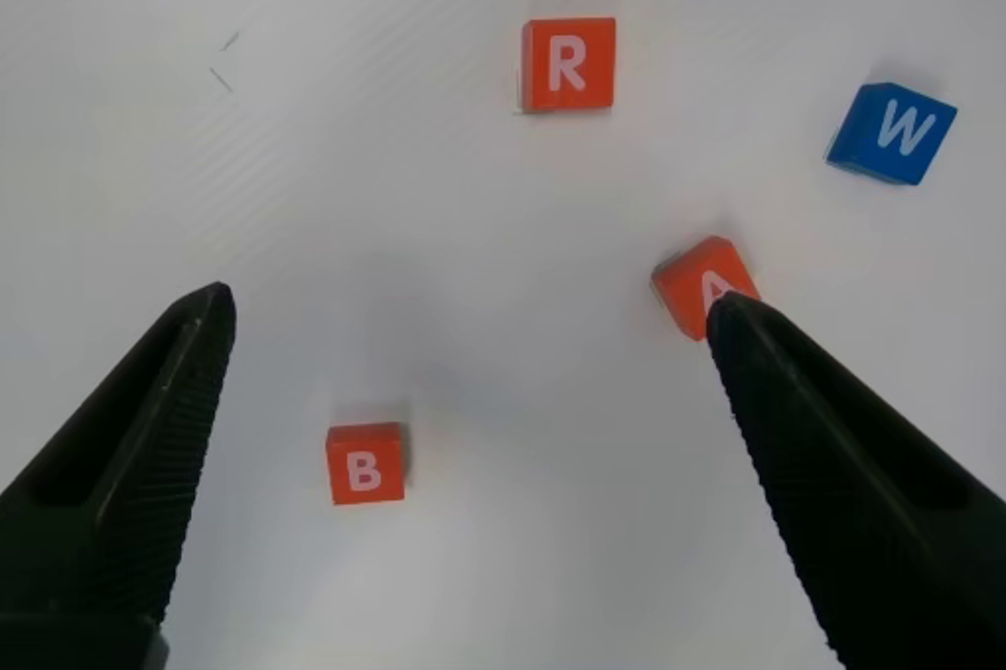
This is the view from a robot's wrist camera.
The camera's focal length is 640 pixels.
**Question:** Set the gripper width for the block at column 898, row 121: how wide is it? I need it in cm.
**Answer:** 3.3 cm

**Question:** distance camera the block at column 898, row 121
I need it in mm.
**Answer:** 229 mm

